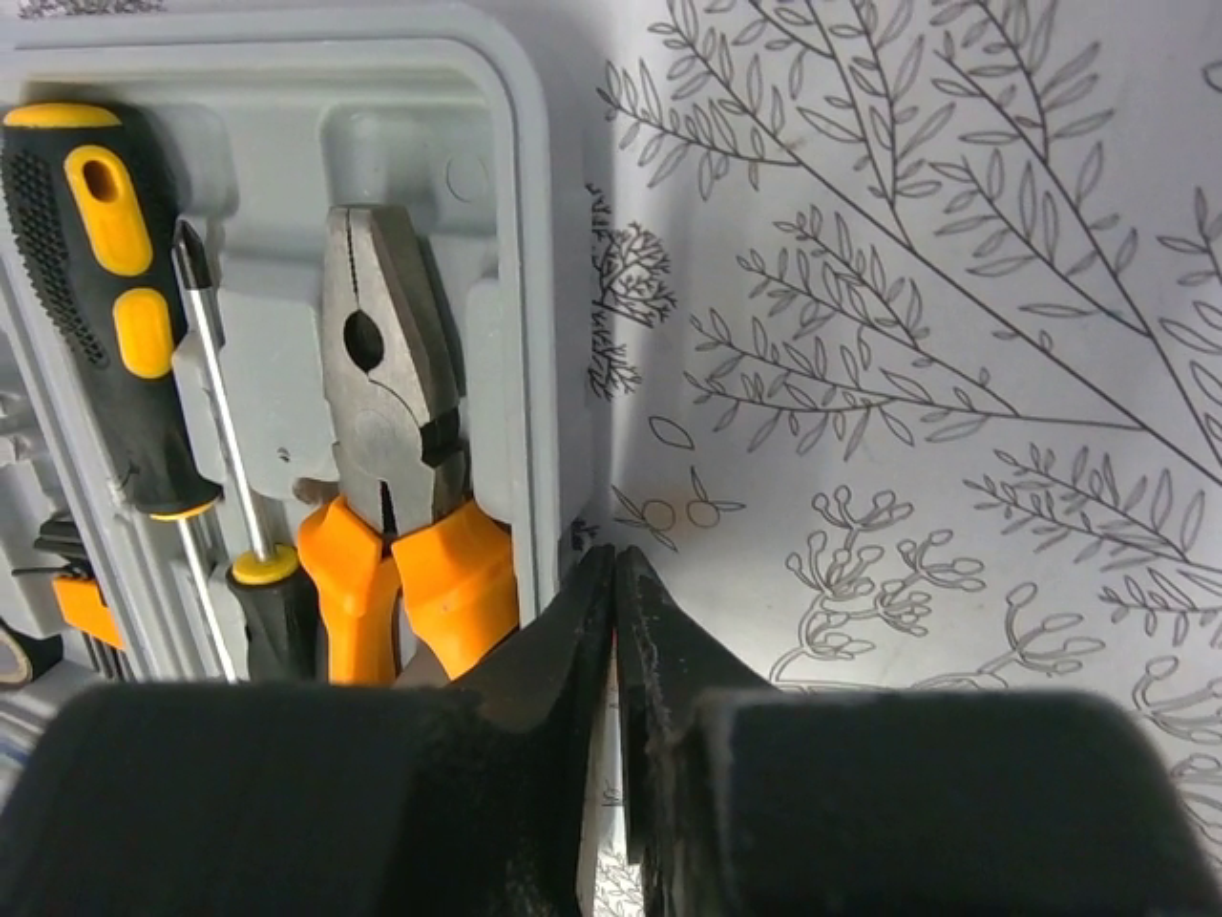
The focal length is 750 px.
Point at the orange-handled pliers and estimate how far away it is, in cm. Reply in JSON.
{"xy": [405, 530], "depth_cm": 13.7}
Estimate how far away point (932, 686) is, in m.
0.14
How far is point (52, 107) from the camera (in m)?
0.13
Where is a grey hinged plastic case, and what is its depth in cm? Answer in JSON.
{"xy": [426, 109], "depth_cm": 11.7}
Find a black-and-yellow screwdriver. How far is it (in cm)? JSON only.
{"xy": [86, 182], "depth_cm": 13.2}
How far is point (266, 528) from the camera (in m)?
0.16
